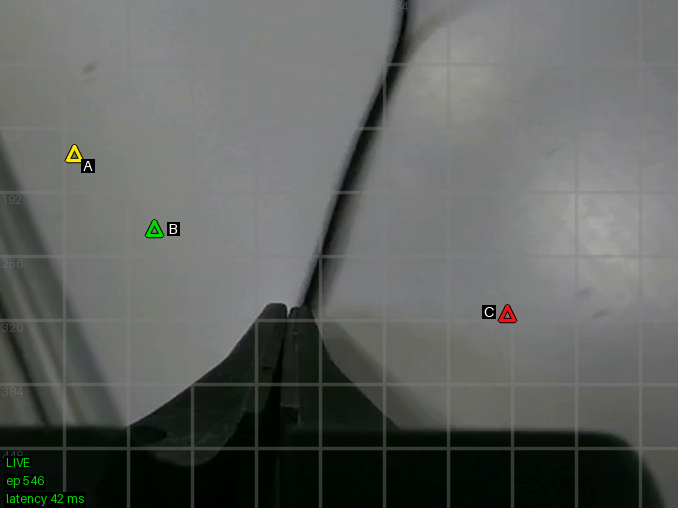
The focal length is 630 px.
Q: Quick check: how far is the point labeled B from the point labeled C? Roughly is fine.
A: 103 mm
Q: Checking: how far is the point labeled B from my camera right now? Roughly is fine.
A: 183 mm
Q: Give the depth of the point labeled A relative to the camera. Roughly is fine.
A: 202 mm
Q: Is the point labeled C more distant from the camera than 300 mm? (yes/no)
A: no
